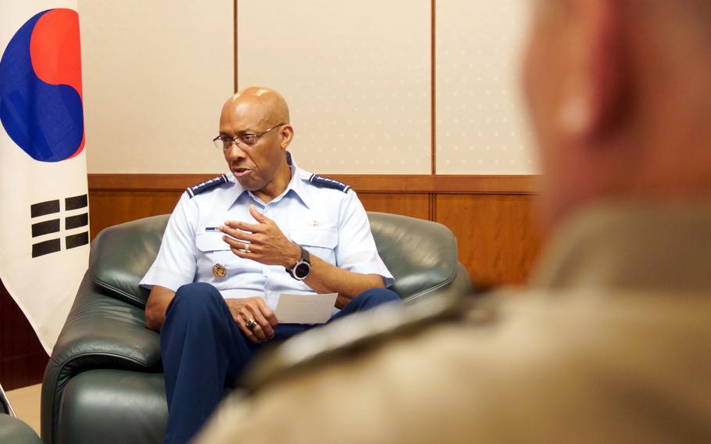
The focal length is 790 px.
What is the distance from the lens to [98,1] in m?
4.62

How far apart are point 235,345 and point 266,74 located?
2.38m

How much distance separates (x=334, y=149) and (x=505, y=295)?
161 inches

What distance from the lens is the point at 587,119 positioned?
26 centimetres

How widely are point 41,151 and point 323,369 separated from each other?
359 cm

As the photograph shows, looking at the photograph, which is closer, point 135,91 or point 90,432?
point 90,432

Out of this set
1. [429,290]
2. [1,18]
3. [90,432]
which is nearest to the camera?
[90,432]

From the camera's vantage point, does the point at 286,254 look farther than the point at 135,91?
No

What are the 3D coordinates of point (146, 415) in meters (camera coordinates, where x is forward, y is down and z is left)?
(2.22, 0.55, 0.59)

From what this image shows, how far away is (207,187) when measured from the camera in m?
2.88

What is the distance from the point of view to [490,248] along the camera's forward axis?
4.18m

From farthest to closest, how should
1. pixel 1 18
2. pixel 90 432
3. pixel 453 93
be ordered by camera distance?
pixel 453 93
pixel 1 18
pixel 90 432

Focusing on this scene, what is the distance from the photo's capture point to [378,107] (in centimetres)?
429

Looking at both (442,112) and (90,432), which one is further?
(442,112)

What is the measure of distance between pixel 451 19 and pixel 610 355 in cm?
410

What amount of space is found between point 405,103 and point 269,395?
4049 millimetres

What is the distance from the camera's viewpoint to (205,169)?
4.52 metres

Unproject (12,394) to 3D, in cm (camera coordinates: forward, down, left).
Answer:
(376, 82, 164)

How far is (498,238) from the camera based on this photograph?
4160 millimetres

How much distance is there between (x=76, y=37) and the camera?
3674mm

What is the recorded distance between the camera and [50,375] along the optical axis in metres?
2.35

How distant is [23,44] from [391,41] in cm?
184

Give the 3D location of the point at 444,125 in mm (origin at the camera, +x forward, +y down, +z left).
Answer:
(4195, -515, -478)
